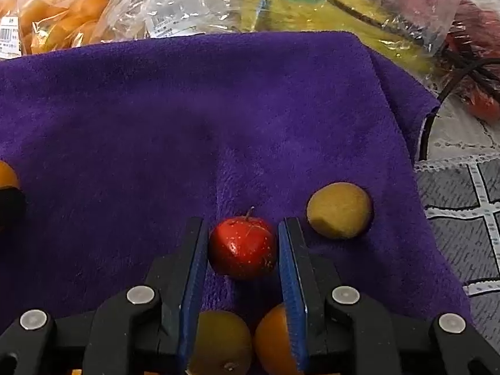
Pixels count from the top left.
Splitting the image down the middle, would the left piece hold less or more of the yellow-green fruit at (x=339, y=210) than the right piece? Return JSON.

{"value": "less"}

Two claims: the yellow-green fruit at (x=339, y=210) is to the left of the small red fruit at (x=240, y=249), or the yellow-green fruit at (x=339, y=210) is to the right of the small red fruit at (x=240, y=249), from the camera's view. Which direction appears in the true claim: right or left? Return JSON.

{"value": "right"}

